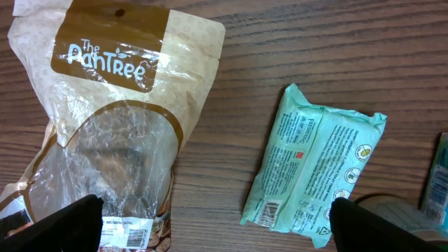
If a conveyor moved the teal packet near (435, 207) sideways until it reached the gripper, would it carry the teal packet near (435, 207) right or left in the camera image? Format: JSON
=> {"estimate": "left"}
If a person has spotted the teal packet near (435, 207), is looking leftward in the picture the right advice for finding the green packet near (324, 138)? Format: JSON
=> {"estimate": "yes"}
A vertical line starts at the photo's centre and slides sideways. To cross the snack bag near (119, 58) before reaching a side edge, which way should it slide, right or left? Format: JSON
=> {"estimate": "left"}
